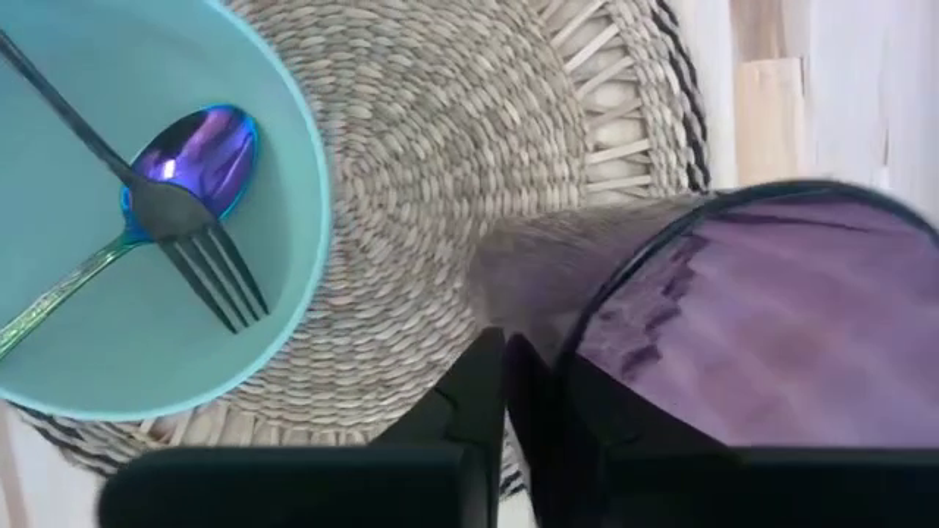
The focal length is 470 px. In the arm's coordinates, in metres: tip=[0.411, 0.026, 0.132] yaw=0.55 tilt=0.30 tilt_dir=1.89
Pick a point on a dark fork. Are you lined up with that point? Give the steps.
Dark fork: pixel (206, 251)
Spot straight below the gripper: (470, 287)
Offset right in the picture ~ -0.115 m
Offset up in the picture ~ 0.019 m
Picture right, in the arm's axes = (cos(yaw), sin(yaw)) = (cos(0.55), sin(0.55)) = (0.853, 0.523)
Picture up, in the arm's axes = (-sin(yaw), cos(yaw)) = (-0.523, 0.853)
Move = offset right * picture right + offset up * picture up = -0.115 * (0.853, 0.523) + 0.019 * (-0.523, 0.853) = (-0.108, -0.044) m
Target = tip + move = (0.411, 0.026) + (-0.108, -0.044) = (0.303, -0.018) m
Length of the move = sqrt((-0.108)**2 + (-0.044)**2) = 0.117 m
Lined up (within 0.02 m)? 0.117 >= 0.02, so no
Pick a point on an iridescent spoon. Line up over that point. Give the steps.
Iridescent spoon: pixel (198, 154)
Spot straight below the gripper: (470, 287)
Offset right in the picture ~ -0.117 m
Offset up in the picture ~ 0.060 m
Picture right, in the arm's axes = (cos(yaw), sin(yaw)) = (cos(0.55), sin(0.55)) = (0.853, 0.523)
Picture up, in the arm's axes = (-sin(yaw), cos(yaw)) = (-0.523, 0.853)
Move = offset right * picture right + offset up * picture up = -0.117 * (0.853, 0.523) + 0.060 * (-0.523, 0.853) = (-0.131, -0.010) m
Target = tip + move = (0.411, 0.026) + (-0.131, -0.010) = (0.280, 0.016) m
Length of the move = sqrt((-0.131)**2 + (-0.010)**2) = 0.131 m
Already lined up (within 0.02 m)? 0.131 >= 0.02, so no
